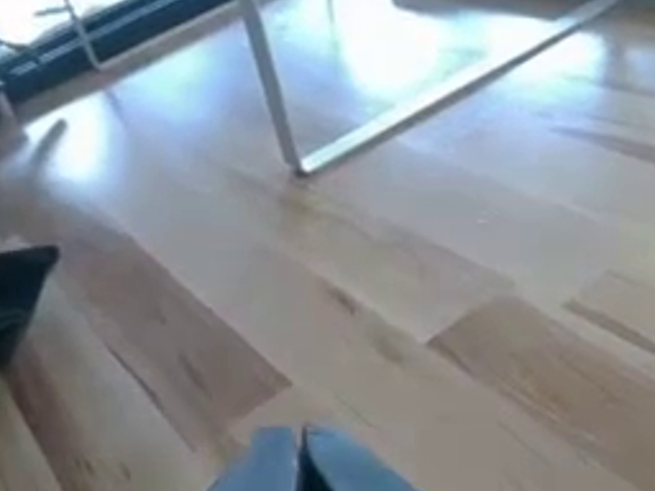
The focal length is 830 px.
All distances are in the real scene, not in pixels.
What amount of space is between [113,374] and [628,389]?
0.19 m

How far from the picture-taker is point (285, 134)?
41.6 centimetres

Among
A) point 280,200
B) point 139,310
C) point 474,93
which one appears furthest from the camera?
point 474,93

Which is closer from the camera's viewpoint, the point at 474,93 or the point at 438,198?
the point at 438,198

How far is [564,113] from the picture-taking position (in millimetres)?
418

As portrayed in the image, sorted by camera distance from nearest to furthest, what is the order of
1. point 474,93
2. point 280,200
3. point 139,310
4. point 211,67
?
point 139,310
point 280,200
point 474,93
point 211,67

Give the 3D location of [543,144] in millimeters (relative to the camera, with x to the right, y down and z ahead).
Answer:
(96, -45, 397)

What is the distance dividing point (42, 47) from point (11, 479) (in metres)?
0.49

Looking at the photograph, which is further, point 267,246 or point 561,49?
point 561,49

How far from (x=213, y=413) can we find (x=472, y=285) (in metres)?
0.11

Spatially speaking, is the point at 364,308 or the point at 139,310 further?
the point at 139,310

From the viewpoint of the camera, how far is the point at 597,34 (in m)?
0.48

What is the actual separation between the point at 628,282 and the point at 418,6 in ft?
1.13

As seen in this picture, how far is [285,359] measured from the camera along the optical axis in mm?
310

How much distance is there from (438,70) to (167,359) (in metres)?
0.26

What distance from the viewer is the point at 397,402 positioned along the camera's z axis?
277 millimetres

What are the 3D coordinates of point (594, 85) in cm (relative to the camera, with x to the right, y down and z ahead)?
(12.8, -7.7, 43.2)

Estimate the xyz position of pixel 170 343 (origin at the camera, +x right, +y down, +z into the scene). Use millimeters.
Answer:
(-65, 41, 334)

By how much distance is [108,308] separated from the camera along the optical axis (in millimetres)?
368

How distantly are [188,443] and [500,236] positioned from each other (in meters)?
0.15

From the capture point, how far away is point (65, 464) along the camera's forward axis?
0.940 feet

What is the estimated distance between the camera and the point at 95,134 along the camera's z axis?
21.81 inches

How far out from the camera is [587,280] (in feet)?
1.01
